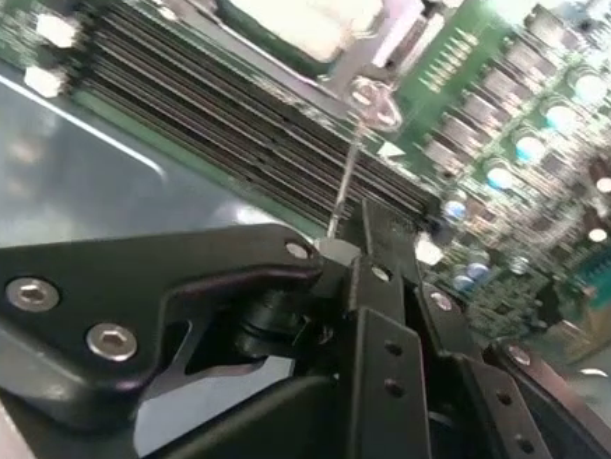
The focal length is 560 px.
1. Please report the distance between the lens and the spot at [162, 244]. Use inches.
3.8 inches
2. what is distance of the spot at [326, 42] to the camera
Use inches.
7.2 inches
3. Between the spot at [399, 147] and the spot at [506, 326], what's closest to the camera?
The spot at [399, 147]
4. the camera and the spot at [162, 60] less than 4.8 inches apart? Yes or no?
No
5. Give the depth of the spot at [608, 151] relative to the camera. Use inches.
7.6 inches
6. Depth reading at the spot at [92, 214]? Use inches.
7.6 inches
